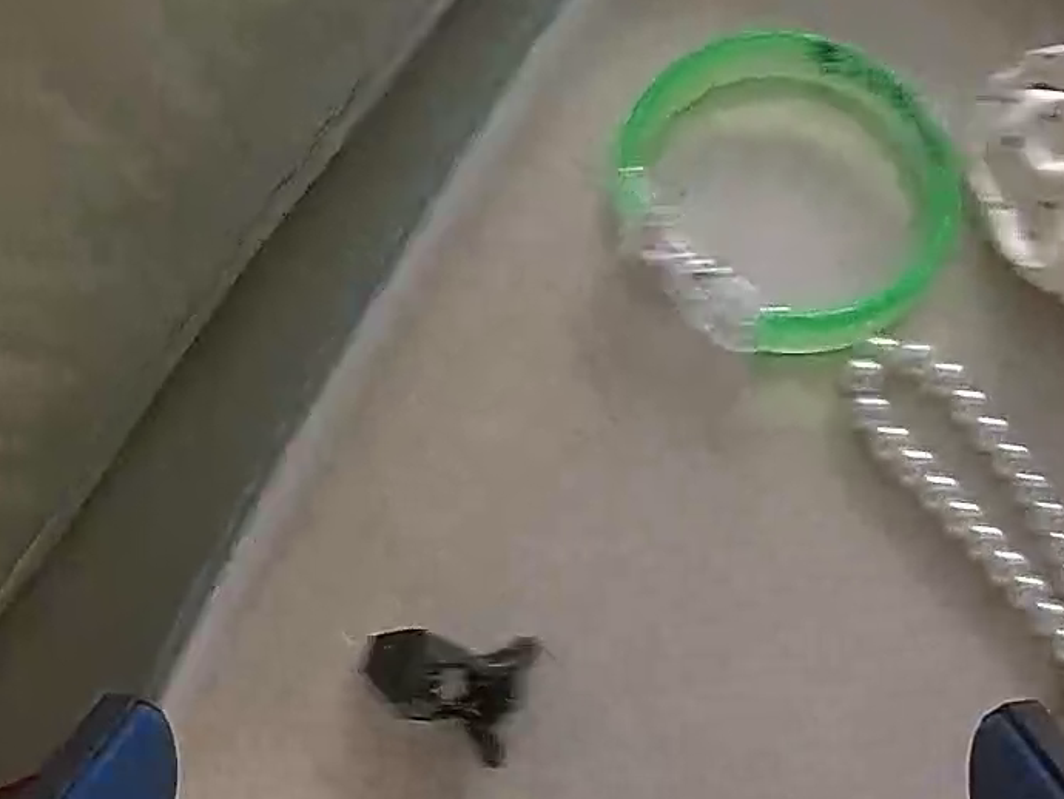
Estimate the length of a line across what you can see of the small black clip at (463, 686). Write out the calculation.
Physical size ~ 3.4 cm
Edges: (363, 653), (520, 706)
Size in pixels = sqrt((520 - 363)**2 + (706 - 653)**2) = 166 px
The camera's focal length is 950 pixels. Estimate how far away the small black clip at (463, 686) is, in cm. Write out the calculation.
Distance from the camera = focal length * physical size / size in pixels = 950 * 3.4 / 166 = 19.5 cm
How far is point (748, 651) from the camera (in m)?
0.19
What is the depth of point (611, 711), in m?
0.19
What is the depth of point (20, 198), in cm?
35.9
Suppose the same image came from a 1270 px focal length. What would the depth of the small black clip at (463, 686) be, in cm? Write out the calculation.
Distance from the camera = focal length * physical size / size in pixels = 1270 * 3.4 / 166 = 26.0 cm
